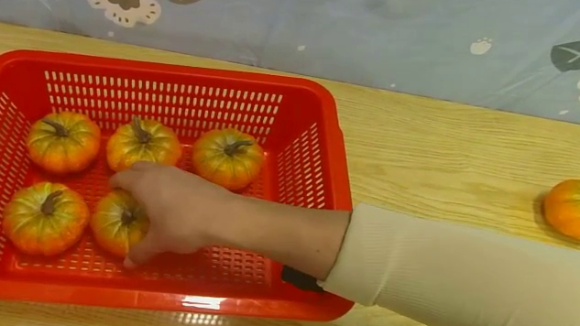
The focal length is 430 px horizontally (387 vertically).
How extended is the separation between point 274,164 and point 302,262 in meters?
0.222

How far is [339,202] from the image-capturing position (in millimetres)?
394

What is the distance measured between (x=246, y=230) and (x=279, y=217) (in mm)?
25

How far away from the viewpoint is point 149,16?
1.725 feet

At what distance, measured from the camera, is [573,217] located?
554 mm

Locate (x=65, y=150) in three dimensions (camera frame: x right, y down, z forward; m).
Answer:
(-0.222, -0.016, 0.393)

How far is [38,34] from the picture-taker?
1.741 feet

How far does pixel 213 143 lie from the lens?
1.487ft

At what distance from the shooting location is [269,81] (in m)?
0.453

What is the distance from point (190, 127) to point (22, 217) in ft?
0.702

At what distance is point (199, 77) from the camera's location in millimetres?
439

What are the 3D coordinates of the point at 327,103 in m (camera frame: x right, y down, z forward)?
(0.036, -0.066, 0.452)

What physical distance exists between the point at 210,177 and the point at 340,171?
0.129 metres

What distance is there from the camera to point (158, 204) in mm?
315

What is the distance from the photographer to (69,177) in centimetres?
42.3

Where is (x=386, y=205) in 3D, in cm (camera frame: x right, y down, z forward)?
(10.9, 5.5, 53.4)
